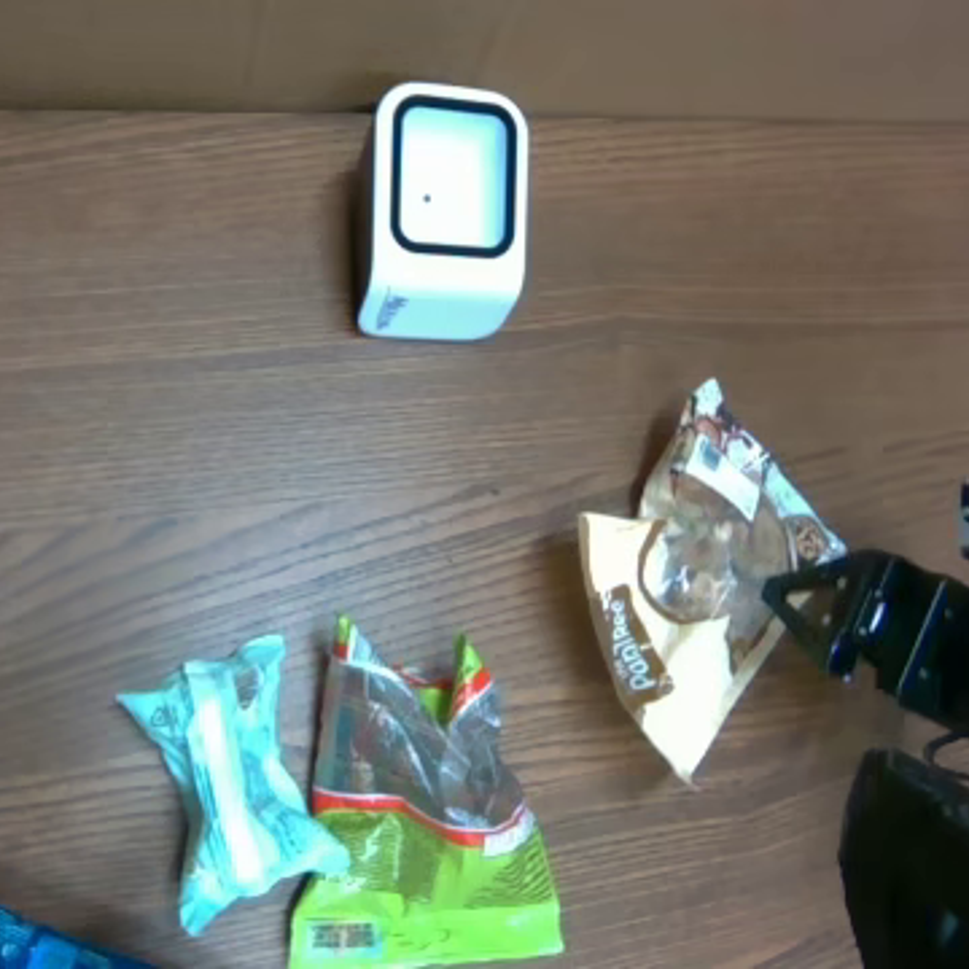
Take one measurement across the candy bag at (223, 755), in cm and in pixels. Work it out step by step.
True size ≈ 10.9 cm
Opposite edges: (195, 663), (264, 890)
Size in pixels = √((264 - 195)² + (890 - 663)²) = 237 px
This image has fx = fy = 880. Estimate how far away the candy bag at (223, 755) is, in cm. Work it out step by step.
Distance = focal length · true size / size in pixels = 880 · 10.9 / 237 = 40.5 cm
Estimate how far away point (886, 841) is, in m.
0.082
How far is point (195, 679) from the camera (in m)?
0.421
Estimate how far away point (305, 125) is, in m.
0.564
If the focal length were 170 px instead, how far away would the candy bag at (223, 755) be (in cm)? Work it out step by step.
Distance = focal length · true size / size in pixels = 170 · 10.9 / 237 = 7.8 cm
